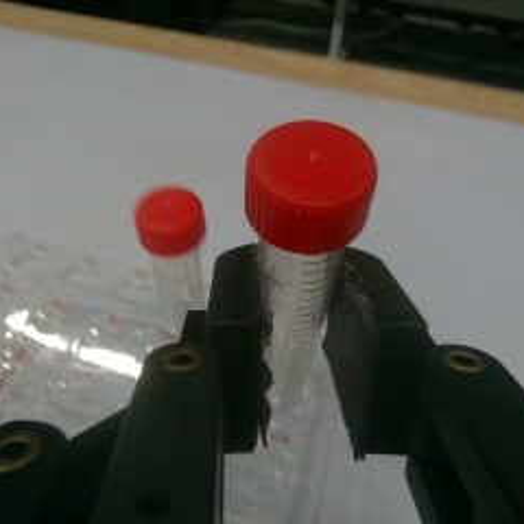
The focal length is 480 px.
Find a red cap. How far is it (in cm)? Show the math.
Pixel: (311, 164)
Opposite edges: (306, 253), (315, 124)
Size in pixels = √((315 - 306)² + (253 - 124)²) = 129 px
Real size ≈ 1.8 cm
Depth = focal length · real size / size in pixels = 480 · 1.8 / 129 = 6.7 cm
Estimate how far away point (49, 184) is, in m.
0.34
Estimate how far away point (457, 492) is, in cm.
6.3
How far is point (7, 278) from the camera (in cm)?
19.4
